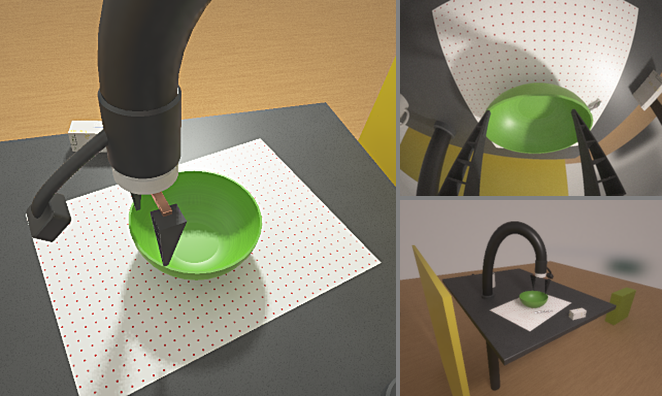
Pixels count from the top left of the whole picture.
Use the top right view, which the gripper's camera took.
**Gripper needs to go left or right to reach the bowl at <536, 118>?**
Right

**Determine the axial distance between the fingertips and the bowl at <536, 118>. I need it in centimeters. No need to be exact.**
6 cm

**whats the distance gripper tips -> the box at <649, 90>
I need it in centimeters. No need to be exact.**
27 cm

